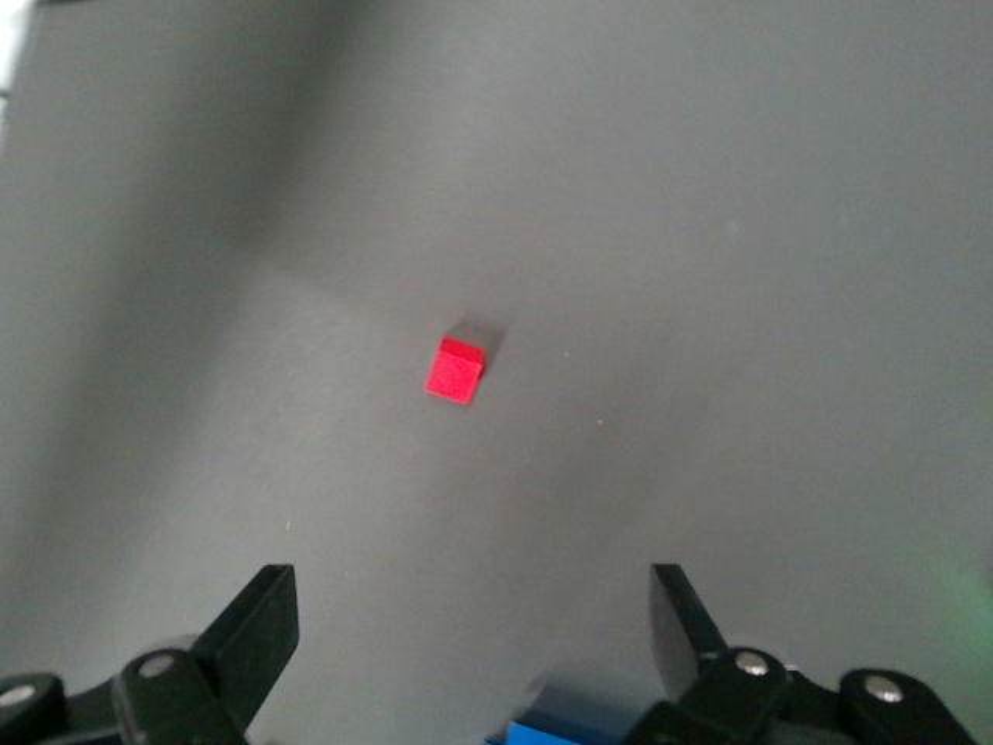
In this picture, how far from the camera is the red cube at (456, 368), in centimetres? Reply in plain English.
From where the picture was taken, the red cube at (456, 368) is about 45.3 centimetres away.
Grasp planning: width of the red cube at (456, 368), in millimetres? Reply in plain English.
Measured across, the red cube at (456, 368) comes to 37 millimetres.
